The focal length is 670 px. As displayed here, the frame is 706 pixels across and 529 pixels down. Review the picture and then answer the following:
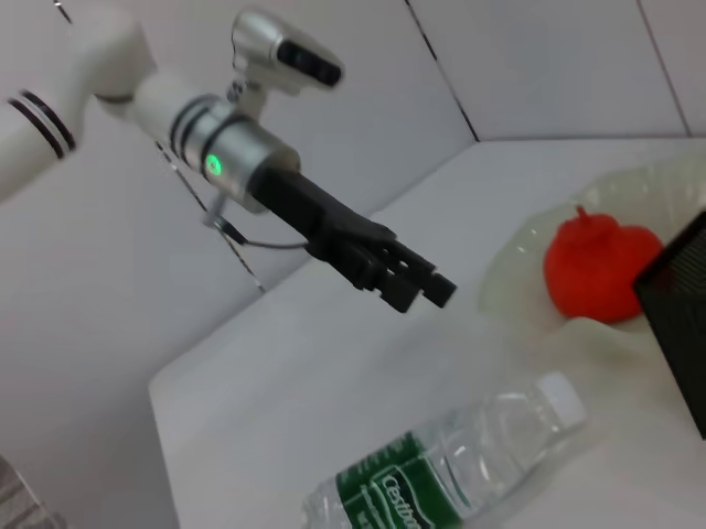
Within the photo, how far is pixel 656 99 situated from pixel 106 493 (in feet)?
2.909

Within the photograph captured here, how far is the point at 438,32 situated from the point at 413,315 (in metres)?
0.475

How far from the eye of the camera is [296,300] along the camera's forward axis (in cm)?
88.1

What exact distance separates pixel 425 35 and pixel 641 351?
2.193 feet

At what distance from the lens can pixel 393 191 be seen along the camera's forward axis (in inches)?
40.39

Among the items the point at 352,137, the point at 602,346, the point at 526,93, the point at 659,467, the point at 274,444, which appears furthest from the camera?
the point at 352,137

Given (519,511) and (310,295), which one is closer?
(519,511)

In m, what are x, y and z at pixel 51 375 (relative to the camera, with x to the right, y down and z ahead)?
(-0.421, 0.149, 0.919)

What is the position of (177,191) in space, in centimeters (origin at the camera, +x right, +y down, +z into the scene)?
(-25.3, -10.3, 92.4)

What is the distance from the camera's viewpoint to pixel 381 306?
725 millimetres

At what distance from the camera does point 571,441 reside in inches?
16.41

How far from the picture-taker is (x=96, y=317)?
923mm

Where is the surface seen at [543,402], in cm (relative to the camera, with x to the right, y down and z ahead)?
(10.9, 8.2, 40.1)

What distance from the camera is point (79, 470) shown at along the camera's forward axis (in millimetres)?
960

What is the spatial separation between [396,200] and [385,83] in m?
0.172

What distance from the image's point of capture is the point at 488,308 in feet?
1.741

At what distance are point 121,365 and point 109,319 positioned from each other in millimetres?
70

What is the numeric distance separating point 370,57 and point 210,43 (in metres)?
0.226

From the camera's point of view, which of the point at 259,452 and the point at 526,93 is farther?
the point at 526,93

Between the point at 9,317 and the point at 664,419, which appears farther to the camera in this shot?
the point at 9,317

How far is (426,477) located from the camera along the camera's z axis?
387mm

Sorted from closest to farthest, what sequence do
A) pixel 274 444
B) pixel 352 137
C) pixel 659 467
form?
1. pixel 659 467
2. pixel 274 444
3. pixel 352 137

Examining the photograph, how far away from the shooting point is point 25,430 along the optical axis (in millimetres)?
923
